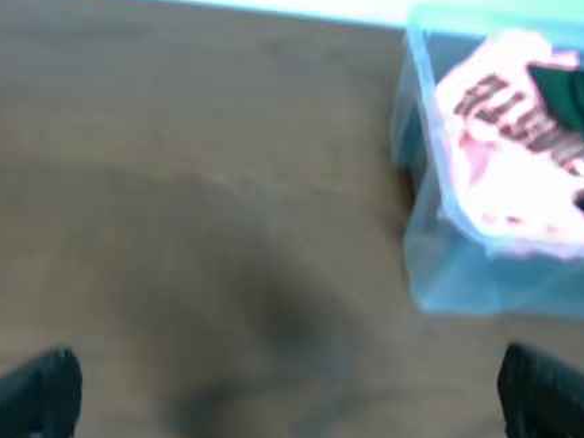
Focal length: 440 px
### With respect to the gripper, is the container located at (498,284) located on the left or on the right?
right

### Left/right offset of the pink garment located at (525,162) with respect to the end effector?
right: 166 mm

### What is the depth gap between the gripper fingertips and the pink garment located at (525,162), along the approach direction only?
210 mm

### What's the along-axis gap between the gripper tips and the container located at (498,284)?
199 mm

